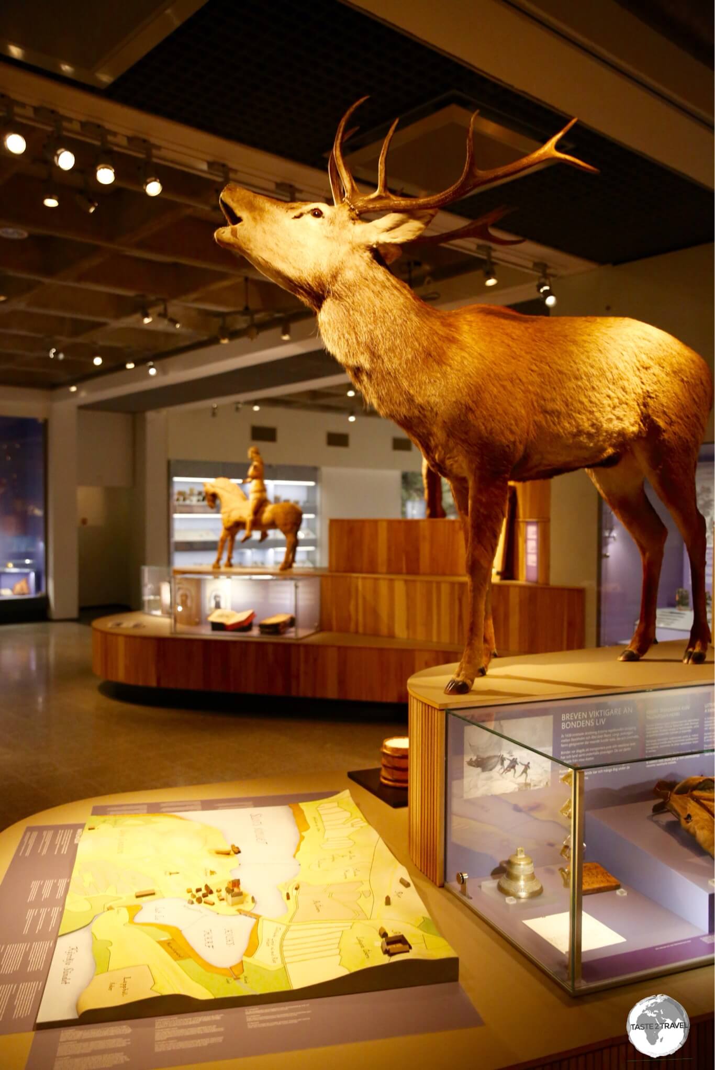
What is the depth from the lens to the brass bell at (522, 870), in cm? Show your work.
Opposite edges: (520, 847), (520, 899)
Real size parallel to the image plane ≈ 13.0 cm
Apparent size = 899 - 847 = 52 px
Focal length ≈ 770 px
Depth = focal length · real size / apparent size = 770 · 13.0 / 52 = 192.5 cm
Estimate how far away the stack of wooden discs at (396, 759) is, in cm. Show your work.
Opposite edges: (394, 737), (394, 787)
Real size parallel to the image plane ≈ 18.1 cm
Apparent size = 787 - 737 = 50 px
Depth = focal length · real size / apparent size = 770 · 18.1 / 50 = 278.7 cm
